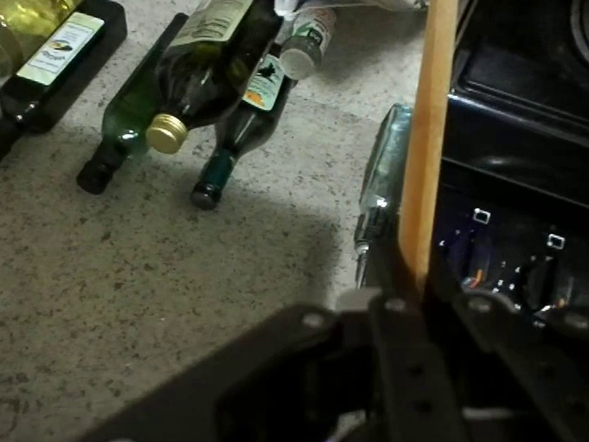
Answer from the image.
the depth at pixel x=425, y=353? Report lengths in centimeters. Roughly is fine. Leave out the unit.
10
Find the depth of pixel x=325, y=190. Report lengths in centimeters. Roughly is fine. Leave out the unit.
72
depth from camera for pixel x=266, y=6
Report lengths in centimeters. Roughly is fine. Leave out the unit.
66
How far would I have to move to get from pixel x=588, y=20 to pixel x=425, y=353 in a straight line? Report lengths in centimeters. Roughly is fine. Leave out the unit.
55
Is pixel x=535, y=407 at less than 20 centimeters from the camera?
yes
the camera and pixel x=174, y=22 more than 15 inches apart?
yes
